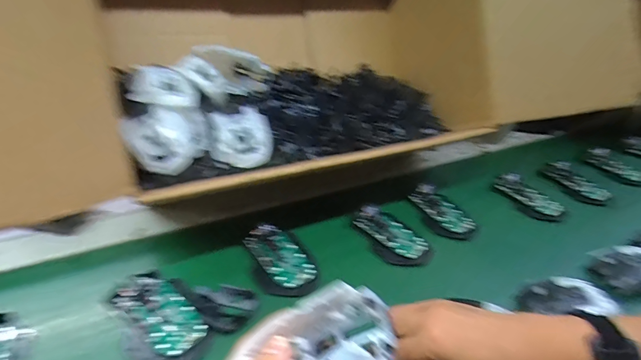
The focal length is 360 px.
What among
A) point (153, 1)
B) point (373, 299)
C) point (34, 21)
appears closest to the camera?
point (373, 299)

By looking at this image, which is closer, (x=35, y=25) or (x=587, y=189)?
(x=35, y=25)

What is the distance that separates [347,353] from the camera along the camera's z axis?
0.826ft

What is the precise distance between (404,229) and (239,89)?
0.318 metres

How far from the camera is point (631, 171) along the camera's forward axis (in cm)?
71.1

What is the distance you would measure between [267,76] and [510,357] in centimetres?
45.6

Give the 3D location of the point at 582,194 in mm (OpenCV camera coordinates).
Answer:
(462, 25, 629)

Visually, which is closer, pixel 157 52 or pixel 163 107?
pixel 163 107

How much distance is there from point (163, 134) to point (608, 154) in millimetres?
848

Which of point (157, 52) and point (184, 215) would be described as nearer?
point (184, 215)

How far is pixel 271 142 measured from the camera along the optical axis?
43.4 cm

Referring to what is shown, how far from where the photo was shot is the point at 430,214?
1.728 feet

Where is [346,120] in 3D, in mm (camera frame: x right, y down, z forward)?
(39, -89, 531)

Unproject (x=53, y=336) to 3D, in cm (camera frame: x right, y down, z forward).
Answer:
(-25.0, 14.7, 33.5)

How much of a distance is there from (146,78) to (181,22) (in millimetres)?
207

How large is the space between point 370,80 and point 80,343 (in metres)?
0.555

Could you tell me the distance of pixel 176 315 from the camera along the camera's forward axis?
35.5 centimetres

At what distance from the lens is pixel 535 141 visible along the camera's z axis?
79.3 centimetres

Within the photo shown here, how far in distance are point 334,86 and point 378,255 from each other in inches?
12.20

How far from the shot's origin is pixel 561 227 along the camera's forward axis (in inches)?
21.49

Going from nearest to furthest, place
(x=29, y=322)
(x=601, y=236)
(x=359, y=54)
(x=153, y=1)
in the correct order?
(x=29, y=322)
(x=601, y=236)
(x=153, y=1)
(x=359, y=54)

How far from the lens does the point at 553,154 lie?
2.440 ft

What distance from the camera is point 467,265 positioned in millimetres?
532
